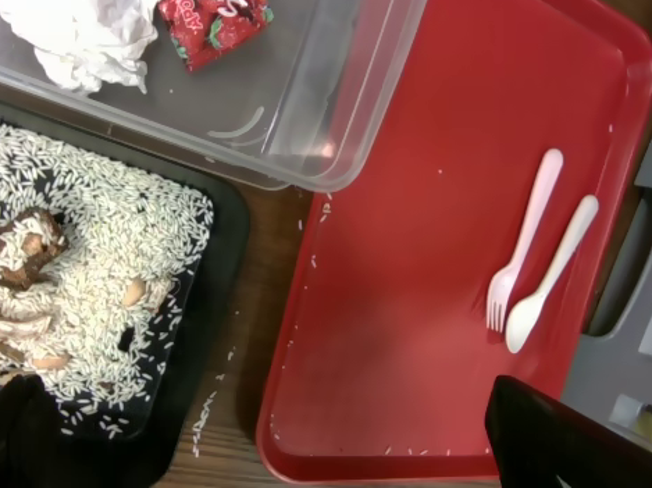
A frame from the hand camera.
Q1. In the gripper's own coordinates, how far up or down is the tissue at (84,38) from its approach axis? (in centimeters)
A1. up by 6.4 centimeters

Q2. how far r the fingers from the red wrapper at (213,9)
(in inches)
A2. 8.4 inches

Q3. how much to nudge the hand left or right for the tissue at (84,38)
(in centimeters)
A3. left by 8.9 centimeters

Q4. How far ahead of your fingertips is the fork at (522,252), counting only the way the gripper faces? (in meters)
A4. 0.259 meters

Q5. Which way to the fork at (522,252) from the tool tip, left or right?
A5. right

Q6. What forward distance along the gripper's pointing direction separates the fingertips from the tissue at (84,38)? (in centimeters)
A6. 16.4 centimeters

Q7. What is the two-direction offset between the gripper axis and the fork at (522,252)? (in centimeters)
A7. right by 20.7 centimeters, down by 10.1 centimeters

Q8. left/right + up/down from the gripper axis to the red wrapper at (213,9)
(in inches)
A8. left by 1.2 inches, up by 3.0 inches

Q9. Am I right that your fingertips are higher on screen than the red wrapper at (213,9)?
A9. no

